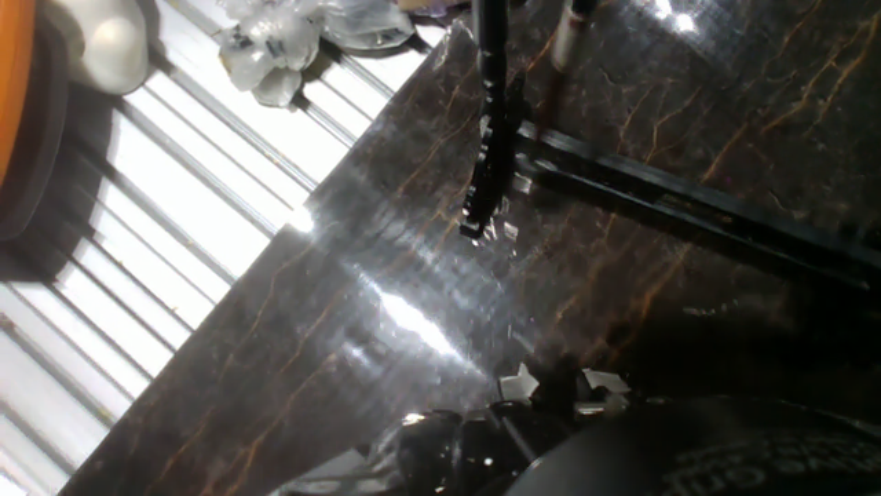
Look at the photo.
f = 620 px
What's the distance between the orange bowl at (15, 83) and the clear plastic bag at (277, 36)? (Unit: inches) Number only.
6.3
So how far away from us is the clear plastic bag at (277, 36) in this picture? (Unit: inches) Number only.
16.4
